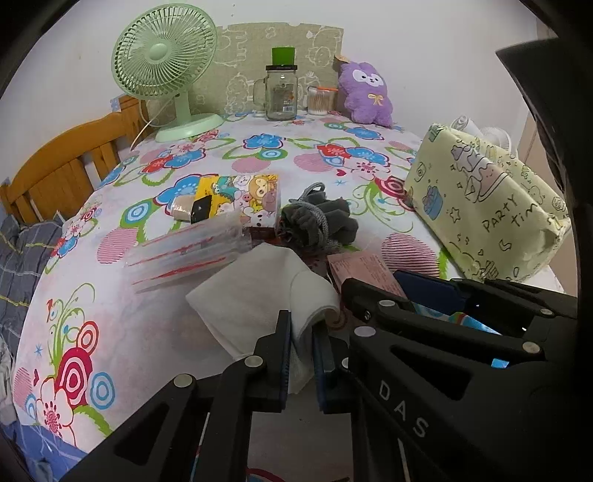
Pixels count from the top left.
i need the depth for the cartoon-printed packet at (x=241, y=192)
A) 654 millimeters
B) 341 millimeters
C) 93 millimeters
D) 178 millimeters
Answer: D) 178 millimeters
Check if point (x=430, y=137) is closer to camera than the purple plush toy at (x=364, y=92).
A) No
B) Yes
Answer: B) Yes
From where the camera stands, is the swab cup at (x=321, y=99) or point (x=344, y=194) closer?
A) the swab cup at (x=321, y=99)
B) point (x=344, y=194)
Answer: B) point (x=344, y=194)
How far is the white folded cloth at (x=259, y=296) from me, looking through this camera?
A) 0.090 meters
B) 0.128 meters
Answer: B) 0.128 meters
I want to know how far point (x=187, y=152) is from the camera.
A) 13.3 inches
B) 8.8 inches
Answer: A) 13.3 inches
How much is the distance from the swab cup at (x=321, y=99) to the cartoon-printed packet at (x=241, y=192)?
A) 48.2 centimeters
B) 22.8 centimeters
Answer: A) 48.2 centimeters
